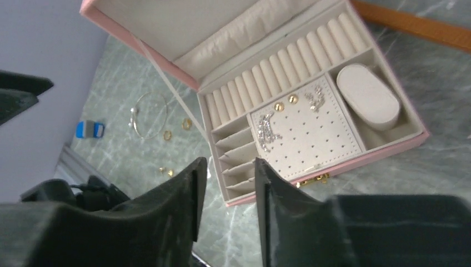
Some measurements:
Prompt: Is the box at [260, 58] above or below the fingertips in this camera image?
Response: The box at [260, 58] appears above the fingertips in the camera image.

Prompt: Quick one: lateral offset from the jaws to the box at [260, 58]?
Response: 3.3 centimetres right, roughly.

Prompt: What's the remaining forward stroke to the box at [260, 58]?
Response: It's 20.2 centimetres.

